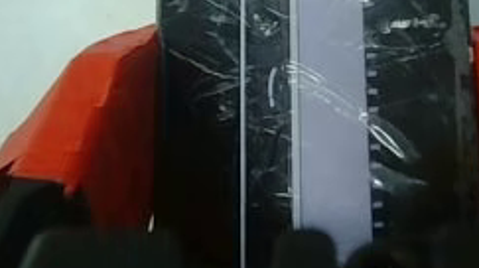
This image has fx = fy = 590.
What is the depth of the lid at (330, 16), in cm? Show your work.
Physical span ≈ 5.7 cm
Endpoints: (161, 30), (465, 5)
Span in the image = sqrt((465 - 161)^2 + (30 - 5)^2) = 305 px
Depth = focal length * physical span / span in the image = 590 * 5.7 / 305 = 11.0 cm
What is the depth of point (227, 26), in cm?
11.3
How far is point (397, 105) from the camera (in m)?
0.105
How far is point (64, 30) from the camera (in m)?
0.165
